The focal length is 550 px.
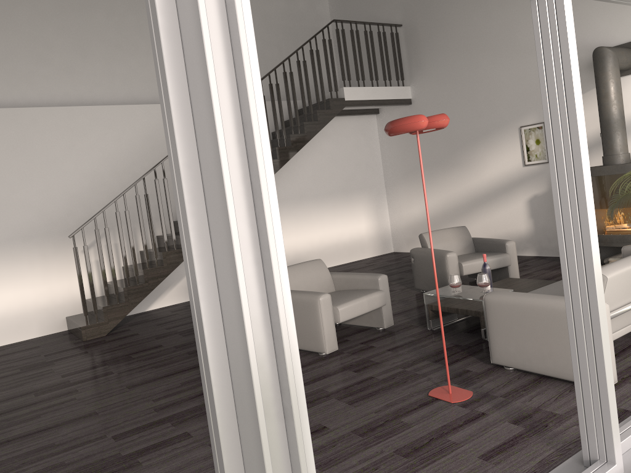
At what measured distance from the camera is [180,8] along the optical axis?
139cm

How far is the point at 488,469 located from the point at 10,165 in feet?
22.2

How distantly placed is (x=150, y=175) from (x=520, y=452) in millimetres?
6602

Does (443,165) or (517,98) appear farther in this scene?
(443,165)

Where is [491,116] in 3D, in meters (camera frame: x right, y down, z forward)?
(2.70, -1.52, 8.38)

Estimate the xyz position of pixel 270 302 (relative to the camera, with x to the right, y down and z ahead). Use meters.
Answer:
(-0.12, 0.23, 1.42)

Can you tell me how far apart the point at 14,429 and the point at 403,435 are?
9.34ft

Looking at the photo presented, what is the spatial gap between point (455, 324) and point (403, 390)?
157cm

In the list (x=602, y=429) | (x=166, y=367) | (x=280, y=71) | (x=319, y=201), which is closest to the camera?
(x=602, y=429)

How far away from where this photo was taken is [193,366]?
4898 millimetres

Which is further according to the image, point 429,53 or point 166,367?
point 429,53

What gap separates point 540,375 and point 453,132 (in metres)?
5.99

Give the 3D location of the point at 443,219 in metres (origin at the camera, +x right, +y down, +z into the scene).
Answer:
(2.22, 0.07, 9.49)

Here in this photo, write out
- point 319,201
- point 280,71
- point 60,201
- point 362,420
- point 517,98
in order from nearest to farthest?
1. point 362,420
2. point 60,201
3. point 517,98
4. point 319,201
5. point 280,71

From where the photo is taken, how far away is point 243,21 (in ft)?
4.47

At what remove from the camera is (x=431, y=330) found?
5.02 metres

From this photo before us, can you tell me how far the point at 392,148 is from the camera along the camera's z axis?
10274mm

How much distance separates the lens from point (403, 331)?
5122 millimetres

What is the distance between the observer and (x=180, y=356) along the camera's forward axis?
208 inches

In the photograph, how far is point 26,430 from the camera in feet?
12.9

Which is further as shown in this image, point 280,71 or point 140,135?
point 280,71

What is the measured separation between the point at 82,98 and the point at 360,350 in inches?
247

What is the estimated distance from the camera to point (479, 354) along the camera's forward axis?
4205 mm
